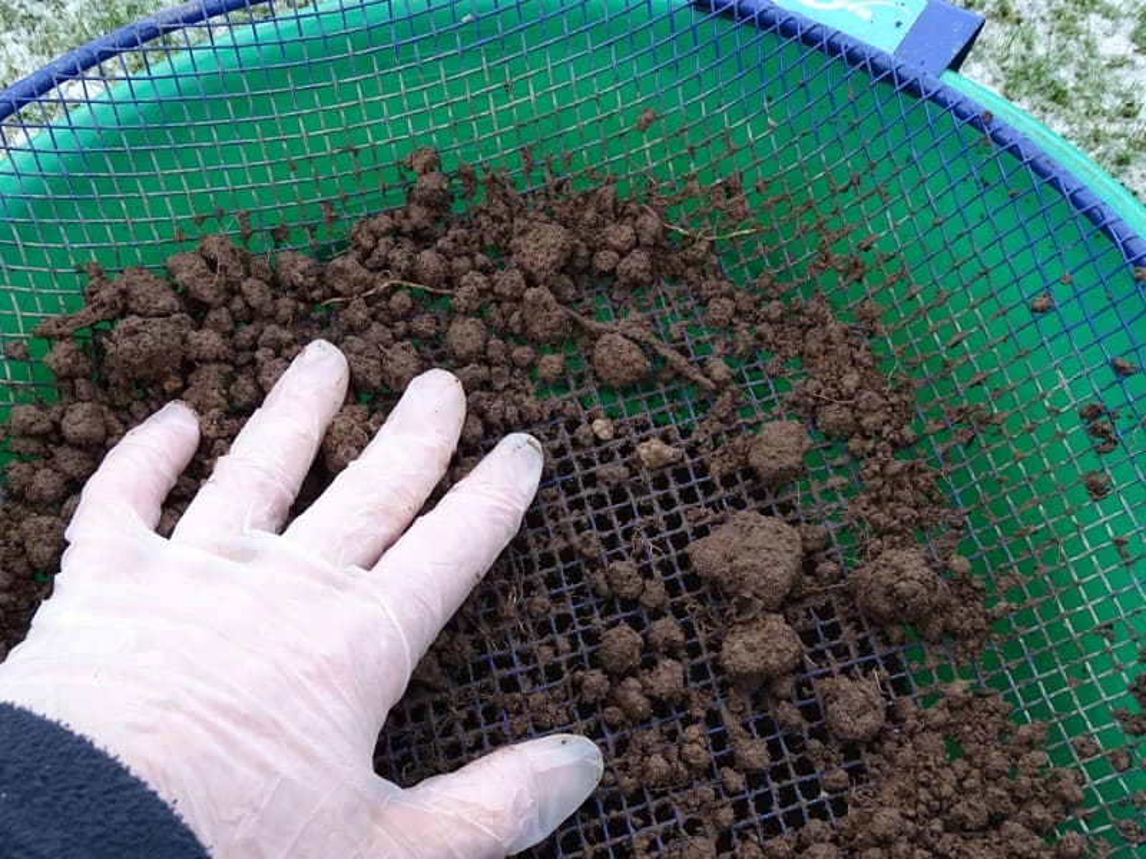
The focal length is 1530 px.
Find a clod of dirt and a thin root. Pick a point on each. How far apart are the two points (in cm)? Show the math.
Clod of dirt: at (749, 559), depth ≈ 51.5 cm
Thin root: at (652, 344), depth ≈ 55.6 cm
Offset across the image ≈ 8.0 cm
Depth offset = 55.6 − 51.5 = 4.1 cm
Distance = √(offset across the image² + depth offset²) = √(8.0² + 4.1²) = 9.0 cm
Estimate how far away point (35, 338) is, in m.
0.536
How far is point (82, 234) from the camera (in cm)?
54.8
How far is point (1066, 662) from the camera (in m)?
0.523
